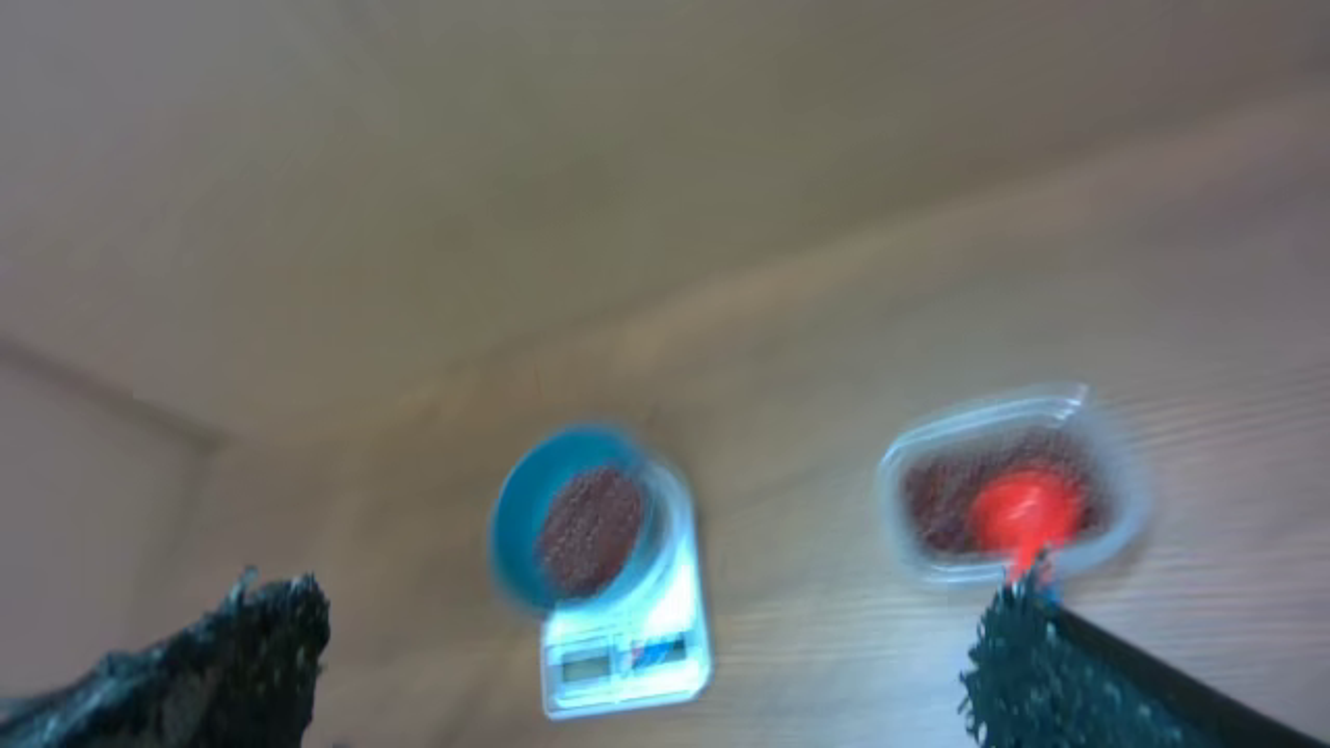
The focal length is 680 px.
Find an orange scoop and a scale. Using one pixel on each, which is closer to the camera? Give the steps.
Orange scoop: at (1027, 505), depth ~ 47.7 cm
Scale: at (626, 647), depth ~ 59.8 cm
Comparison: 47.7 < 59.8
Closer to the camera: orange scoop
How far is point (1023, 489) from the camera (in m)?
0.488
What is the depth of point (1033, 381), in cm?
55.9
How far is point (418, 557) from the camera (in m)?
0.789
